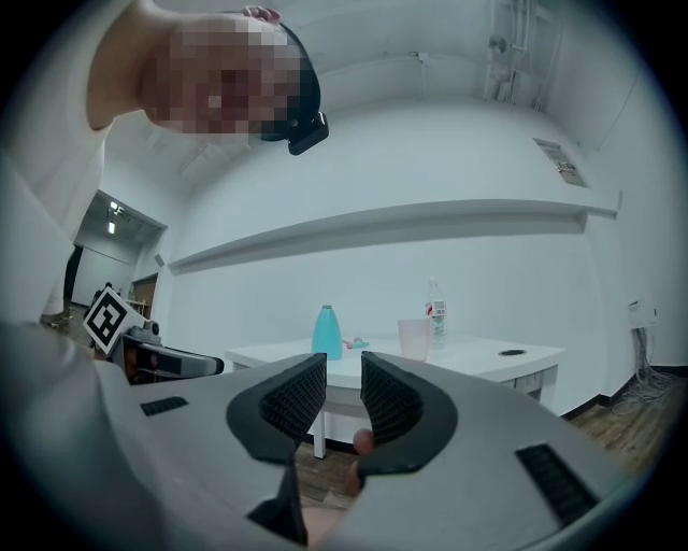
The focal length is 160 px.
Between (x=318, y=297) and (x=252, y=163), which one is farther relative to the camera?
(x=252, y=163)

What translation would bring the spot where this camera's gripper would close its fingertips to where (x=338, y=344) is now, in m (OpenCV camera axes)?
(0.000, 0.134, 0.291)

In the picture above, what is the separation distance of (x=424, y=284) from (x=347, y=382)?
757 mm

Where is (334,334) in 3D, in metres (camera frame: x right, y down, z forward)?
(-0.016, 0.160, 0.402)

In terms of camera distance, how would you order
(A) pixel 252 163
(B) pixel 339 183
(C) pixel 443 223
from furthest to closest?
(A) pixel 252 163
(B) pixel 339 183
(C) pixel 443 223

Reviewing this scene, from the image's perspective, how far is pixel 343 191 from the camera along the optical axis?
1033 millimetres

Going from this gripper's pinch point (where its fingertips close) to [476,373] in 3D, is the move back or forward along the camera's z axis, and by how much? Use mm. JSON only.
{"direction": "forward", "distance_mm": 94}

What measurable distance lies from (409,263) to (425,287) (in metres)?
0.171

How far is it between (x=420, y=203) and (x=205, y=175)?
11.920 feet

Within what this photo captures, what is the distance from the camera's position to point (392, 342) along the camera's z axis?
2.198 feet

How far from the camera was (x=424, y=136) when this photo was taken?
3.141 ft

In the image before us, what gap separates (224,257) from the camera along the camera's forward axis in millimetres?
1559

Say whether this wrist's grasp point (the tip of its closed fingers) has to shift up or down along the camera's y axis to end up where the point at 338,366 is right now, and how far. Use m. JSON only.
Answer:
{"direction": "down", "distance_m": 0.154}

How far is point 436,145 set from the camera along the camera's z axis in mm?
898

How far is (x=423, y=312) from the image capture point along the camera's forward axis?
814mm

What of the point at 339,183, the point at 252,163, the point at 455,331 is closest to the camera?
the point at 455,331

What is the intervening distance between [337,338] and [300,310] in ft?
2.362

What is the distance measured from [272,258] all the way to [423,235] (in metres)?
1.138

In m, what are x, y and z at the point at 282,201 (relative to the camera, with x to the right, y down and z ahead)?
(-0.478, -0.574, 1.219)

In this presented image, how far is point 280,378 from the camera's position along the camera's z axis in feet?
0.234

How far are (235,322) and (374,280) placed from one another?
1224 mm

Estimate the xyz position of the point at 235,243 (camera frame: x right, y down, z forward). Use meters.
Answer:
(-0.988, -0.269, 1.363)

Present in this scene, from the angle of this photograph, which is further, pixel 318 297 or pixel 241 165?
pixel 241 165

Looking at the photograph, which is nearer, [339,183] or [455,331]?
[455,331]

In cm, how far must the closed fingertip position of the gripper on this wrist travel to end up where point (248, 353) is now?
39.7

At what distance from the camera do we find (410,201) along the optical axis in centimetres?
85.0

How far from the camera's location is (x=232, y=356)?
354 millimetres
